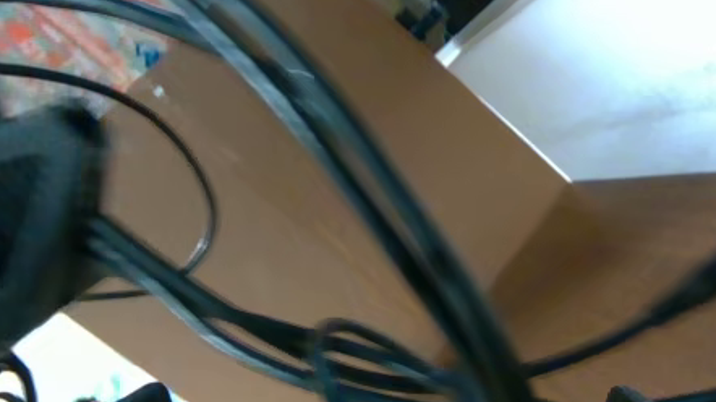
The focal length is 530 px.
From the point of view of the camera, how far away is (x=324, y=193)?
1.028 meters

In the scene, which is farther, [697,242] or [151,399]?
[697,242]

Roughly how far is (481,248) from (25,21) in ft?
7.579

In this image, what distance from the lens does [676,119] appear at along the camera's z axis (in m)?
0.705

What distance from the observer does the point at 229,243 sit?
99.8 centimetres

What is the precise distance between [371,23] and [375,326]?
0.599 meters

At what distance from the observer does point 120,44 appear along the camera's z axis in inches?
96.63

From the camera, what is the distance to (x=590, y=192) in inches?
39.47

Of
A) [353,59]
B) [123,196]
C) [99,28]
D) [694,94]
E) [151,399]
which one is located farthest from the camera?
[99,28]

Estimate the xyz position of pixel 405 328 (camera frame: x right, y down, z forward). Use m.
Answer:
(0.098, 0.257, 1.046)

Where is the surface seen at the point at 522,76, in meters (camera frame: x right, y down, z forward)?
(0.284, -0.212, 0.900)

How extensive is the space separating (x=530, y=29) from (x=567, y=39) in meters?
0.062

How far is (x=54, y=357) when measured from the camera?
2369mm

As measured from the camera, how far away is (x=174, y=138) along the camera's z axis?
981 mm

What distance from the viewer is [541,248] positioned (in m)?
1.006

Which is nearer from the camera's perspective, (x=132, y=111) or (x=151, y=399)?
(x=151, y=399)

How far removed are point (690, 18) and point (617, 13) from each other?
0.088 metres

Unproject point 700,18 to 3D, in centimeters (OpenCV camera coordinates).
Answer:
(36.7, -19.5, 54.9)

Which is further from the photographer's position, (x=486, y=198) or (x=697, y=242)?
(x=486, y=198)

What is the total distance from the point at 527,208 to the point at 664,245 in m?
0.392

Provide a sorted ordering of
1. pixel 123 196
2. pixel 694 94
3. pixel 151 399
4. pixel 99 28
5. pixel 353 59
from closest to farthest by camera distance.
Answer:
pixel 151 399 < pixel 694 94 < pixel 123 196 < pixel 353 59 < pixel 99 28

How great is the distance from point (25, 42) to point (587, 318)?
2.563 meters

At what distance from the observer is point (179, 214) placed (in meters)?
0.984
